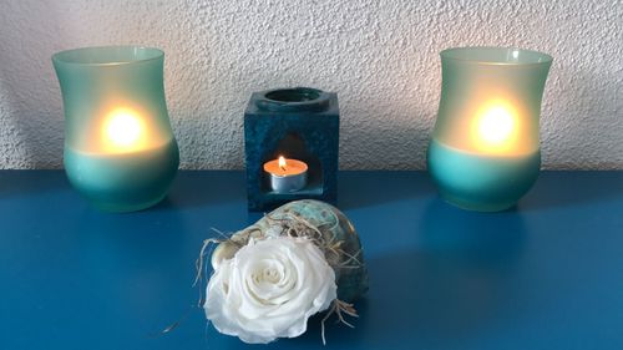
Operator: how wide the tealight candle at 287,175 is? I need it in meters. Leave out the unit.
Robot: 0.039
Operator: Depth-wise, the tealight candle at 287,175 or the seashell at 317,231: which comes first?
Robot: seashell
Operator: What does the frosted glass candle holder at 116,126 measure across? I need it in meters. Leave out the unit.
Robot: 0.090
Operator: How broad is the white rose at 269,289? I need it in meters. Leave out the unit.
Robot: 0.087
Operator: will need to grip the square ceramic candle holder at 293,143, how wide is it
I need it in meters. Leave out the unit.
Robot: 0.082
